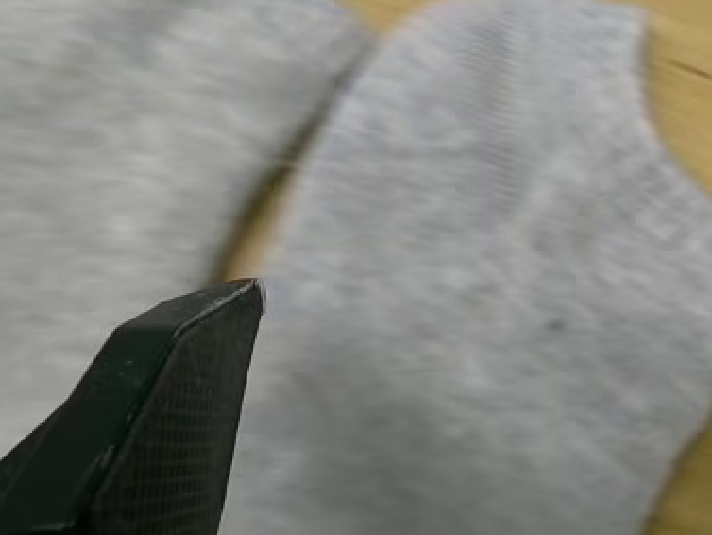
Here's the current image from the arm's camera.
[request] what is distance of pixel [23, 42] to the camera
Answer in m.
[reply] About 0.163 m.
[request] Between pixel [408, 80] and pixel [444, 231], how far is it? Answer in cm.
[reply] About 3.3 cm, straight-line.
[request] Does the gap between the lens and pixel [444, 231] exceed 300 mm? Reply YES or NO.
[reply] NO
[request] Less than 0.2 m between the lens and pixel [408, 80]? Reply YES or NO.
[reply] YES
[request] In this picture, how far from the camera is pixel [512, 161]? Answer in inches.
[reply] It's about 5.7 in away.
